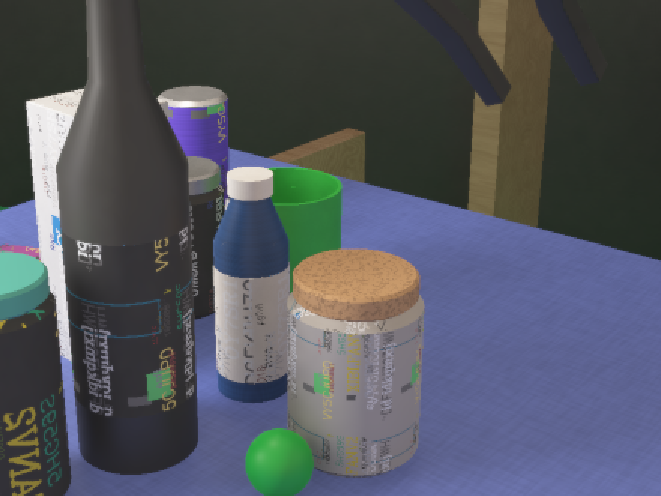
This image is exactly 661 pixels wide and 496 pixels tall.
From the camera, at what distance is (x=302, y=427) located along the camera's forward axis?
0.653 m

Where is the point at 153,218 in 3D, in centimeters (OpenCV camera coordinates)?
(-9.8, -1.6, 59.7)

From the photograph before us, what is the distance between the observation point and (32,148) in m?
0.735

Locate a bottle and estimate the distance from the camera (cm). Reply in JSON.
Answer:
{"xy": [126, 247], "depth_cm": 59.7}

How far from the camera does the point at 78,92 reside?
74.6 centimetres

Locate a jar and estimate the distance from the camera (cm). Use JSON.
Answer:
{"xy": [355, 359], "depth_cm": 61.9}

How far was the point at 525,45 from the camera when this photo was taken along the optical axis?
2.819 meters

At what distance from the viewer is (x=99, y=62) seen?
0.579m

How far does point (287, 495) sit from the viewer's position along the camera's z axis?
62.3cm

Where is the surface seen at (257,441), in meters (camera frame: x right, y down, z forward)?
(-0.042, 0.111, 0.627)

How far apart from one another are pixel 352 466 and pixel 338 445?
0.016 m

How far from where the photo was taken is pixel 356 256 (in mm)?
663

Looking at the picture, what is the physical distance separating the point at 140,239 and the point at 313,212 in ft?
0.752

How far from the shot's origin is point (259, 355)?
0.719 m
